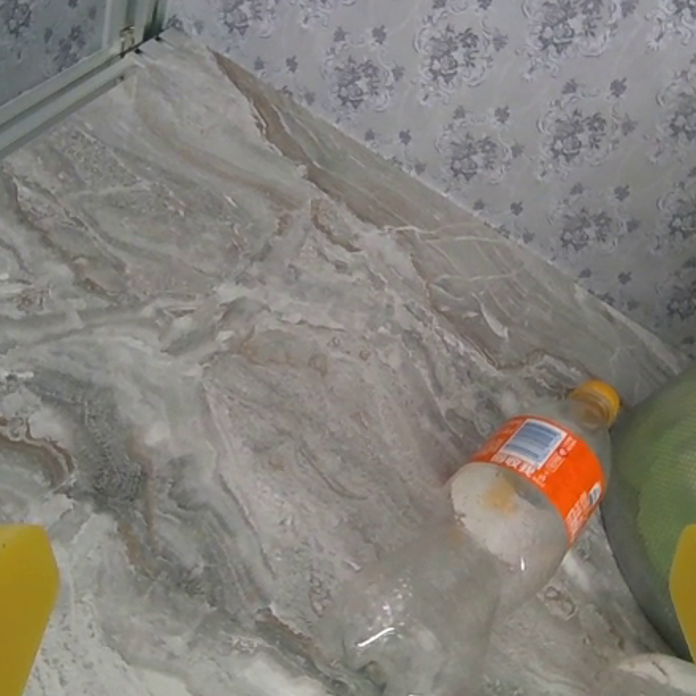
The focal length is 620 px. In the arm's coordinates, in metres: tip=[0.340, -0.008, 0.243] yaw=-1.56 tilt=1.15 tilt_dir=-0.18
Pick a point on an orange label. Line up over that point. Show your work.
Orange label: pixel (530, 446)
Spot straight below the gripper: below the picture
Offset right in the picture ≈ 0.167 m
Offset up in the picture ≈ 0.128 m
Picture right, in the arm's axes = (cos(yaw), sin(yaw)) = (cos(-1.56), sin(-1.56)) = (0.011, -1.000)
Picture up, in the arm's axes = (-sin(yaw), cos(yaw)) = (1.000, 0.011)
Move = offset right × picture right + offset up × picture up = 0.167 × (0.011, -1.000) + 0.128 × (1.000, 0.011) = (0.130, -0.166) m
Target = tip + move = (0.340, -0.008) + (0.130, -0.166) = (0.470, -0.174) m
Distance to move = √(0.130² + (-0.166)²) = 0.211 m
Lined up before moving (within 0.02 m)? 0.211 ≥ 0.02, so no
